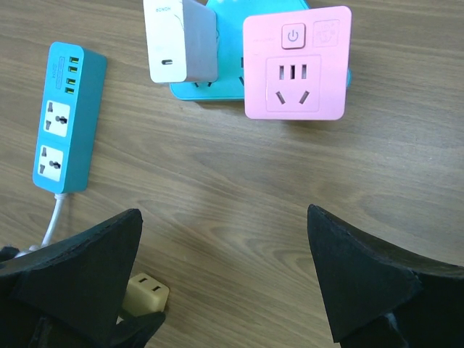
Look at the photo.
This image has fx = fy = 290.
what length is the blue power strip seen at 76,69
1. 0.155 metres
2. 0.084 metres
1
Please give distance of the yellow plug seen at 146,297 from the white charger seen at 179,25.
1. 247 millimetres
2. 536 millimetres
1
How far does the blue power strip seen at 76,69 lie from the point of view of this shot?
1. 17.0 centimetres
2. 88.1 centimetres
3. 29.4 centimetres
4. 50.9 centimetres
3
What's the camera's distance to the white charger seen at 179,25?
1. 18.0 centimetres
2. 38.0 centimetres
1
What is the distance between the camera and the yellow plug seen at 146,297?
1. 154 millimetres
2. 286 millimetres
2
